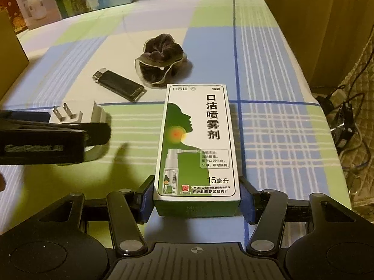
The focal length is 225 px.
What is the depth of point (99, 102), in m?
0.25
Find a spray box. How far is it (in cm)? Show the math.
Position in the image: (197, 141)
Opposite edges: (158, 151), (235, 150)
Size in the image = sqrt((235 - 158)^2 + (151 - 150)^2) = 77 px
True size ≈ 4.9 cm
Depth = focal length * true size / size in the image = 225 * 4.9 / 77 = 14.3 cm
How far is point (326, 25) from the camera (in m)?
0.58
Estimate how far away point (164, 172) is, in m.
0.13
